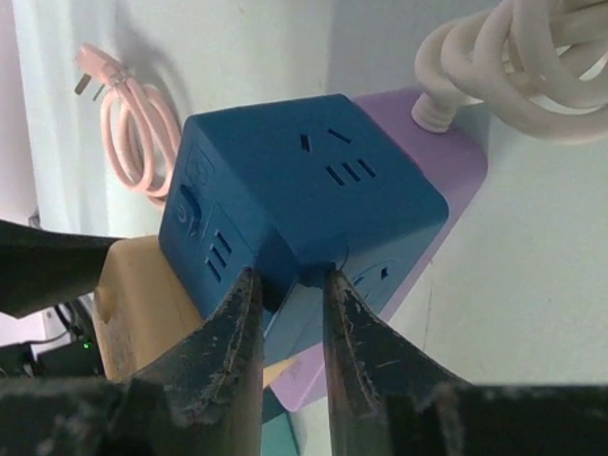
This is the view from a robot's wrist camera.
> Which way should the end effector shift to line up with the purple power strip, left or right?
right
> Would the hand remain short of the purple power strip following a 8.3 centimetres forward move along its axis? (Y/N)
N
